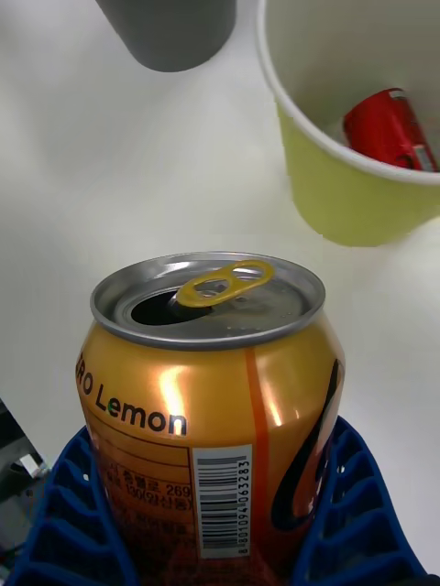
(1) The gray bin at pixel (170, 31) — depth? Roughly is fine.
Solution: It's about 40 centimeters away.
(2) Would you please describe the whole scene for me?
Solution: A blue gripper is holding an opened, orange-gold drink can above a white surface. Near the top right is a light yellow-green container with a red can lying inside it, and part of a dark gray container shows at the top edge.
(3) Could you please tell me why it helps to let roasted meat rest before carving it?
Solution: Resting helps the meat hold on to more of its juices when it is carved.
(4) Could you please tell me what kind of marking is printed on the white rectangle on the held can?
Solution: The white rectangle has a barcode of black vertical lines with digits running alongside it.
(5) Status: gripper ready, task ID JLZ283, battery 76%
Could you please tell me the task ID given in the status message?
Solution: The task ID is JLZ283.
(6) Which of these two is further from the camera: the red can at pixel (390, 128), pixel (385, 290)?
Solution: Pixel (385, 290), I'd say.
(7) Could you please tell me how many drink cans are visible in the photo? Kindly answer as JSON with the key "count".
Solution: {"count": 2}
